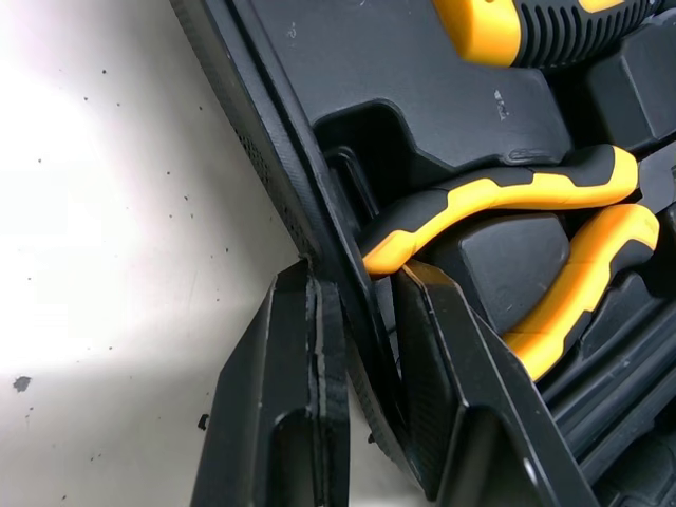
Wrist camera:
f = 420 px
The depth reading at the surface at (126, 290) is 9.0cm.
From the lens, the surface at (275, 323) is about 6.7cm away.
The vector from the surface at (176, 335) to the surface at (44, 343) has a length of 2.6cm.
